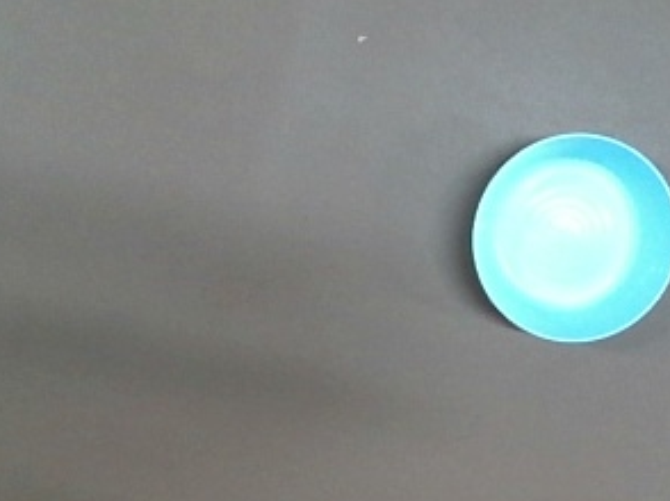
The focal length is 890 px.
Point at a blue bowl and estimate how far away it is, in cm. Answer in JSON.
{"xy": [577, 235], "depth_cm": 54.1}
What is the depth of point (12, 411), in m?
0.562
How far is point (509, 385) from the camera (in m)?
0.563
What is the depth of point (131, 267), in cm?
54.5
